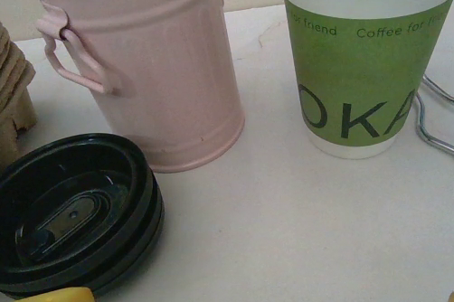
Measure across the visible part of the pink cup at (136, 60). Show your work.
True size ~ 9.3 cm
Opposite edges: (61, 74), (229, 44)
Apparent size = sqrt((229 - 61)**2 + (74 - 44)**2) = 171 px
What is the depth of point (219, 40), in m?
0.198
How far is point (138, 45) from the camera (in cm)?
16.6
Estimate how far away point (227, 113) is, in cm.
22.5
